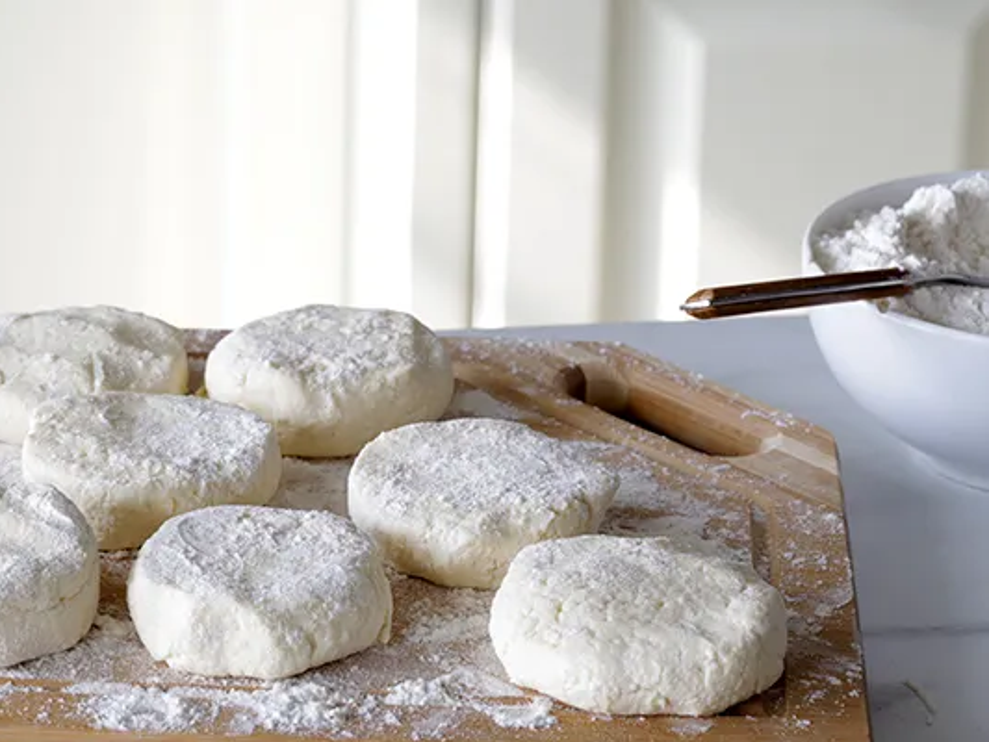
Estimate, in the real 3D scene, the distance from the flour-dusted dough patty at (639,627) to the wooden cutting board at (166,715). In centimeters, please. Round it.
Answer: 14 centimeters
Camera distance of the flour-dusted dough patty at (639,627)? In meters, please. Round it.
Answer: 0.81 meters
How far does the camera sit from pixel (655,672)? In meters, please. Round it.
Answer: 0.80 meters
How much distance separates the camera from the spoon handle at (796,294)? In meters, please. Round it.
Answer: 0.94 meters
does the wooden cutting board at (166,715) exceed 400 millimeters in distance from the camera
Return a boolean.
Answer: true
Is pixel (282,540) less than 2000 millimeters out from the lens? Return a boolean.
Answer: true
